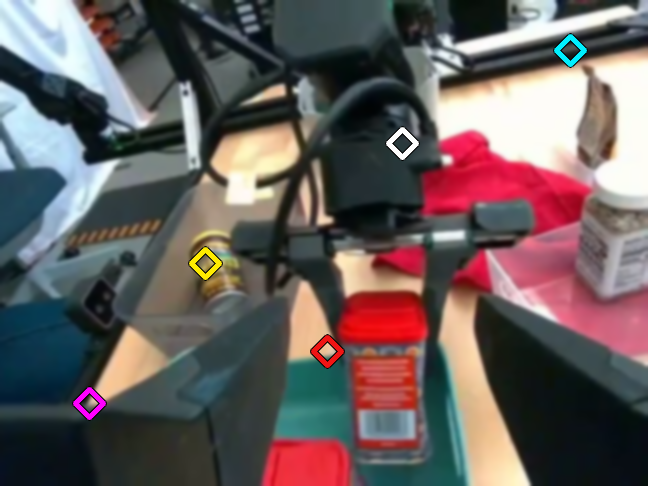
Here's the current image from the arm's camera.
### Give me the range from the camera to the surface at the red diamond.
~393 mm

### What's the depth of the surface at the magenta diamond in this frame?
~428 mm

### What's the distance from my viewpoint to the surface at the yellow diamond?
~446 mm

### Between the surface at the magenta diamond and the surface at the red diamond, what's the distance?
~239 mm

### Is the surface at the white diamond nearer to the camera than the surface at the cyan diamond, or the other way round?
the surface at the white diamond

